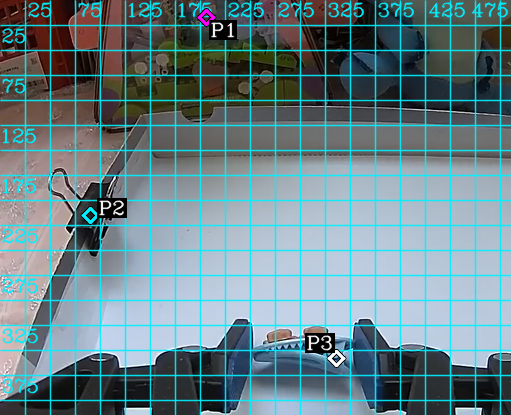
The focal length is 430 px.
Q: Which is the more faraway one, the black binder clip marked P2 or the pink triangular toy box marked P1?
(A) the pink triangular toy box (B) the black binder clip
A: (A)
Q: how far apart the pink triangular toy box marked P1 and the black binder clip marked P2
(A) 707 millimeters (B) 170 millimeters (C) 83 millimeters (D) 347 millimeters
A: (B)
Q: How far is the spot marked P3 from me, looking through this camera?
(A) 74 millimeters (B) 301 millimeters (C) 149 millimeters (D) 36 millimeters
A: (C)
